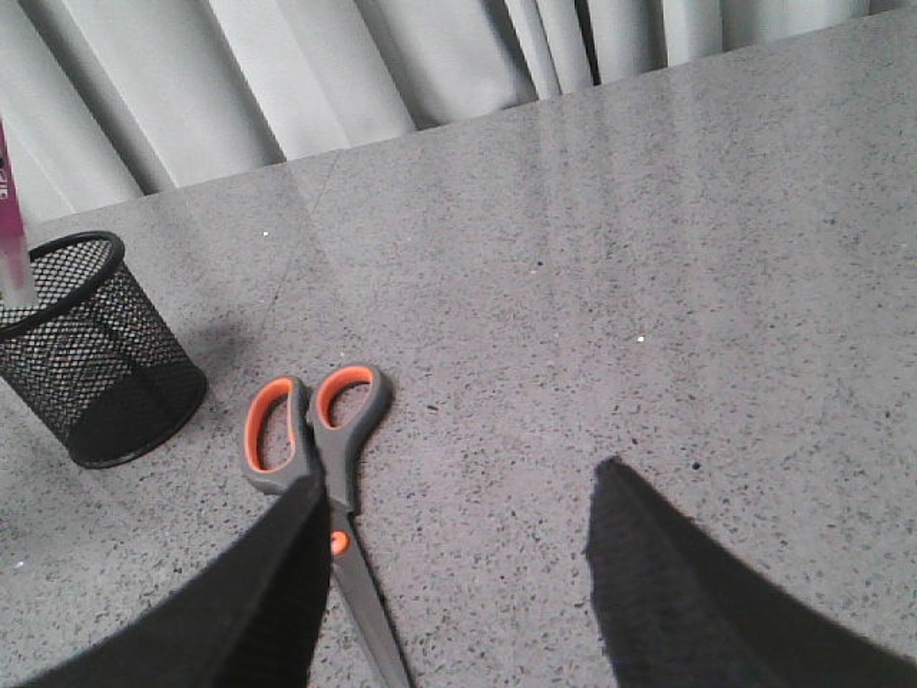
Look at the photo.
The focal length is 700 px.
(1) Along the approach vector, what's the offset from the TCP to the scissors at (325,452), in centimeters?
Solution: 18.6 centimeters.
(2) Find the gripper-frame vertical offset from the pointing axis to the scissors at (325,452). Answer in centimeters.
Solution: 9.6 centimeters down.
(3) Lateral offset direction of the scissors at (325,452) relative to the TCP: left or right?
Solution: Left.
